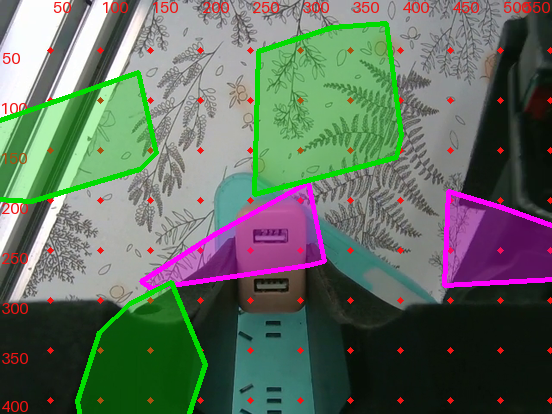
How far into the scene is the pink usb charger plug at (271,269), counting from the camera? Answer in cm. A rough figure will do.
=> 13 centimetres.
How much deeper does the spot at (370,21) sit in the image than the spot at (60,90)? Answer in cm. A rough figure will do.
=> 3 centimetres.
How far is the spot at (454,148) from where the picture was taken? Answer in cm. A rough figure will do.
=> 22 centimetres.
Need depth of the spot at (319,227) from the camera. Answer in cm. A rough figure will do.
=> 17 centimetres.
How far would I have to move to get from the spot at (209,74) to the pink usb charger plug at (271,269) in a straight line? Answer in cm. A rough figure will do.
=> 12 centimetres.
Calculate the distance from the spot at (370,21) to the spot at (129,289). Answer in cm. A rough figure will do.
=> 21 centimetres.
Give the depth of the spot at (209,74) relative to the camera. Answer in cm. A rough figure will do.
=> 19 centimetres.
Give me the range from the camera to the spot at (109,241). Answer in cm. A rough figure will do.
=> 19 centimetres.
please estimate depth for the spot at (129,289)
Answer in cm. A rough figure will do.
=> 19 centimetres.
